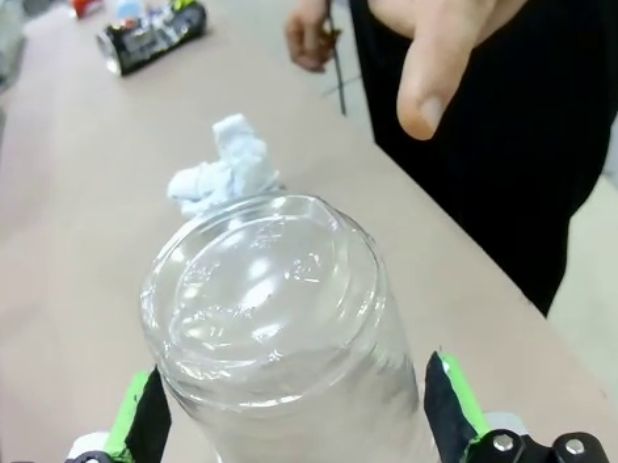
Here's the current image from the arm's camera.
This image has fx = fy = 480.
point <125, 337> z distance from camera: 9.1 in
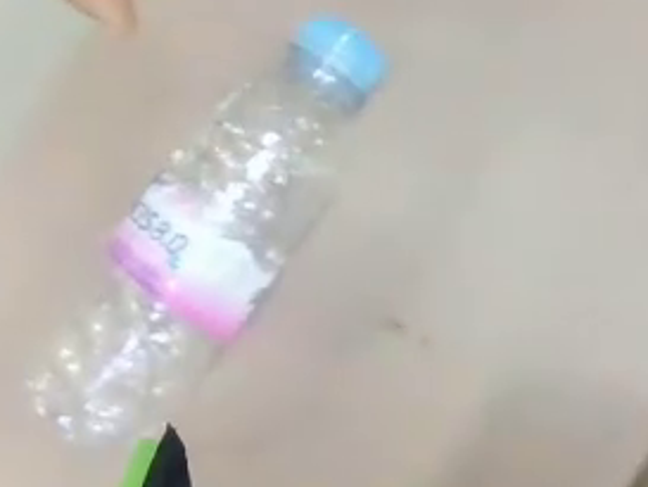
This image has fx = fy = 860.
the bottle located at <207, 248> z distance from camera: 10.8 in
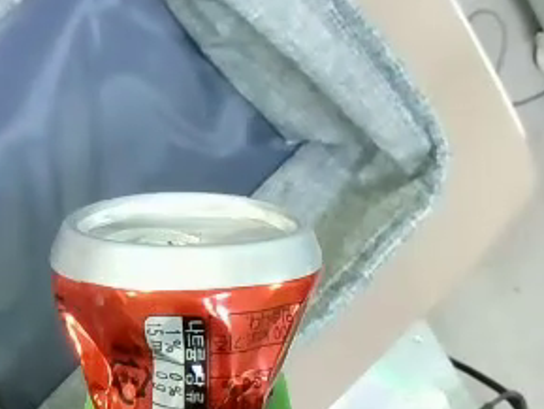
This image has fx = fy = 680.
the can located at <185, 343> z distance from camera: 4.1 in
